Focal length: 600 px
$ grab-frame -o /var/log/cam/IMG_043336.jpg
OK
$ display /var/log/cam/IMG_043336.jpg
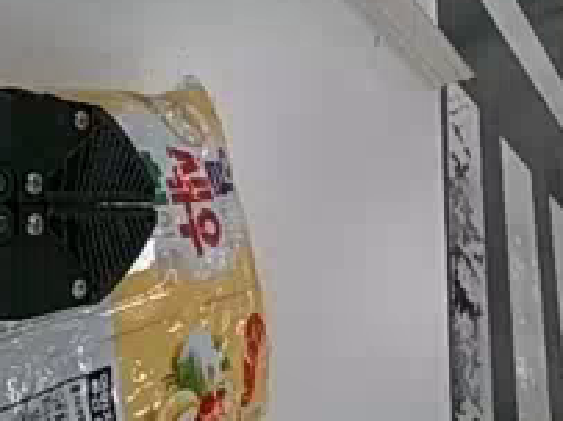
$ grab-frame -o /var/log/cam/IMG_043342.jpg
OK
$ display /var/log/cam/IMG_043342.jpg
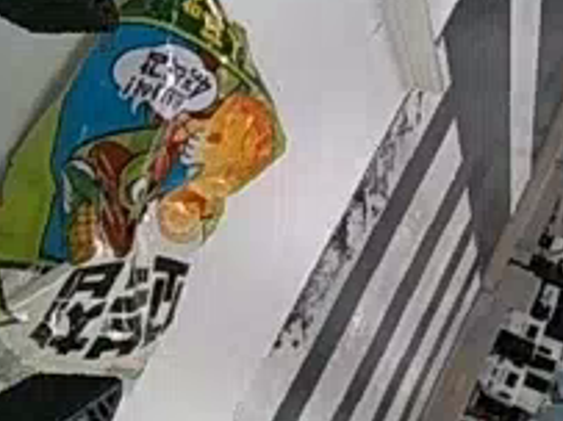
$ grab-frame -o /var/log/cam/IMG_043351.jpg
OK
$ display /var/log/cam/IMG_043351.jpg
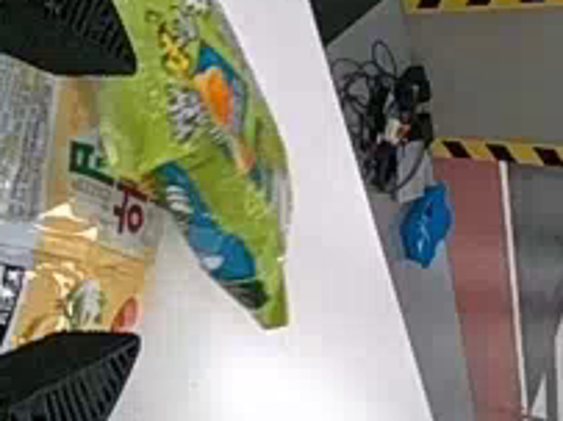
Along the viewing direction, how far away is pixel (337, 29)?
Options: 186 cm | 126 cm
186 cm
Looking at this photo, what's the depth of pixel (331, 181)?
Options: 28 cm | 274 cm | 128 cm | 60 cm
60 cm
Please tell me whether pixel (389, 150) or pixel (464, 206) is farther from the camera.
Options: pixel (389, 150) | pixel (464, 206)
pixel (464, 206)
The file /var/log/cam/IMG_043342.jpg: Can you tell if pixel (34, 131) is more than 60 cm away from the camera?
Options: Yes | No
No
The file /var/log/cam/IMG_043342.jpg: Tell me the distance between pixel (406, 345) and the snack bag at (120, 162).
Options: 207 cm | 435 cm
435 cm
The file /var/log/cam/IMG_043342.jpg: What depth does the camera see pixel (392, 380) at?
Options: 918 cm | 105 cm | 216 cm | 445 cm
445 cm
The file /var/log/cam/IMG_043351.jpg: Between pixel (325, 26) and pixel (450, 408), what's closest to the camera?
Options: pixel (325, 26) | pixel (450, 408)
pixel (325, 26)
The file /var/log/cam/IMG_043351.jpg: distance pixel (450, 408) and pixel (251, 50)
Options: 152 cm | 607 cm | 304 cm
304 cm
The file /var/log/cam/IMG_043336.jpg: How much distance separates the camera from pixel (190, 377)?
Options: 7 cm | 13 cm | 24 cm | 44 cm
24 cm
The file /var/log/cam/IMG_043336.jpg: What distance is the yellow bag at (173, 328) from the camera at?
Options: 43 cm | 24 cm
24 cm
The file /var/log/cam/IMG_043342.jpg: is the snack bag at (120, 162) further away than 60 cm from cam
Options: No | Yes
No
